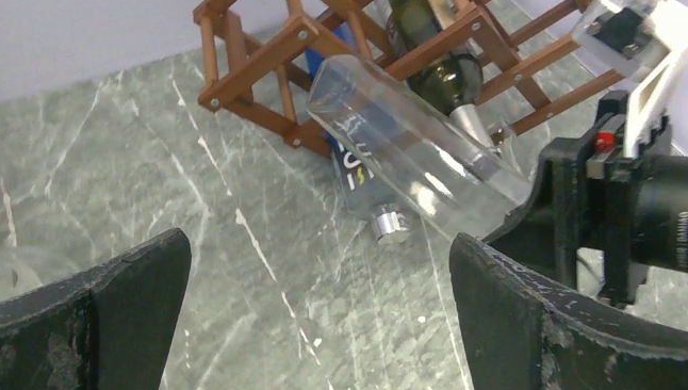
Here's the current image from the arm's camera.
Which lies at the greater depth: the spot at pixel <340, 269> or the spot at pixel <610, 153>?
The spot at pixel <340, 269>.

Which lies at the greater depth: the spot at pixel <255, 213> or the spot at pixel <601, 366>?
The spot at pixel <255, 213>.

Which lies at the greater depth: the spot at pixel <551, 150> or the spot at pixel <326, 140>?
The spot at pixel <326, 140>.

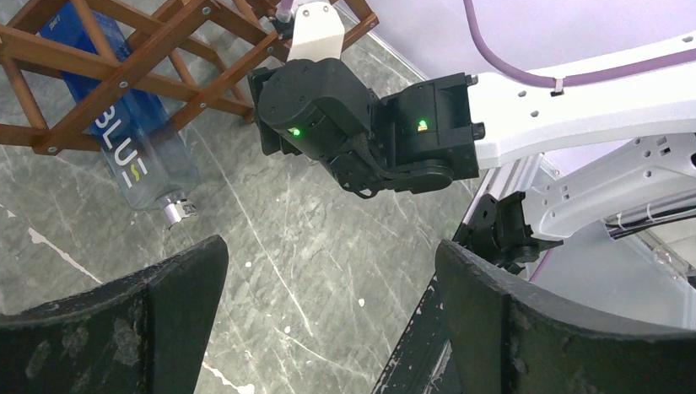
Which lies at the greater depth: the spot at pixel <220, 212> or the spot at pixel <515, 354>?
The spot at pixel <220, 212>.

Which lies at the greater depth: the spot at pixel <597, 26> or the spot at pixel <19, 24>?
The spot at pixel <597, 26>.

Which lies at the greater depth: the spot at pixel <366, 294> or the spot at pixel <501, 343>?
The spot at pixel <366, 294>.

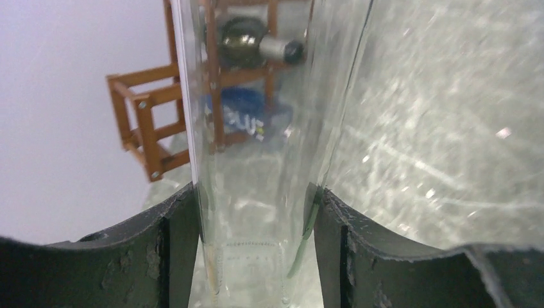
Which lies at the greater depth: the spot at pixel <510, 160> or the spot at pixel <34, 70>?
The spot at pixel <34, 70>.

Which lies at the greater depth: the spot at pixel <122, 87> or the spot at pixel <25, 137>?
The spot at pixel <25, 137>.

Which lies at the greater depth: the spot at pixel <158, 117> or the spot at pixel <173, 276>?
The spot at pixel <158, 117>.

